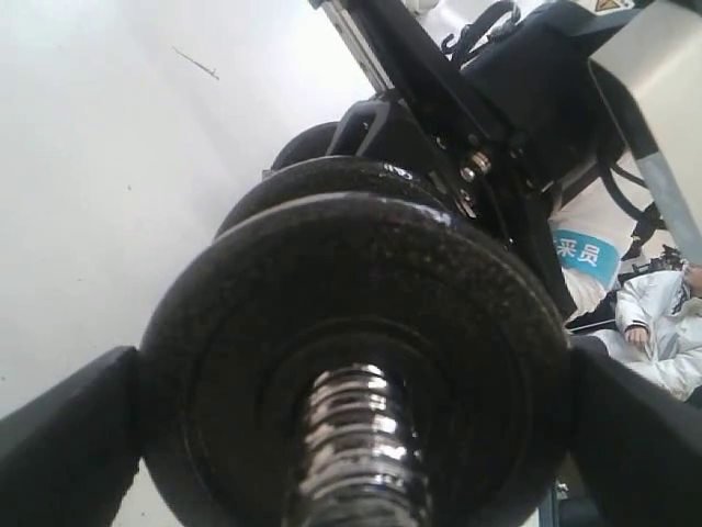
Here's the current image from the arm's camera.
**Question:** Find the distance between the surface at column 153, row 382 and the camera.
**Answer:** 10.4 cm

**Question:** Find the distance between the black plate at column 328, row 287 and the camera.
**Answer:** 10.0 cm

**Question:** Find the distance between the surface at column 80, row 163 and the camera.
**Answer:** 21.0 cm

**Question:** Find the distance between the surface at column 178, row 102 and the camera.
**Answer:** 27.5 cm

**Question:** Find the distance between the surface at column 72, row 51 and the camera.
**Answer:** 22.7 cm

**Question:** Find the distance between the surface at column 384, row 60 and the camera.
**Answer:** 18.7 cm

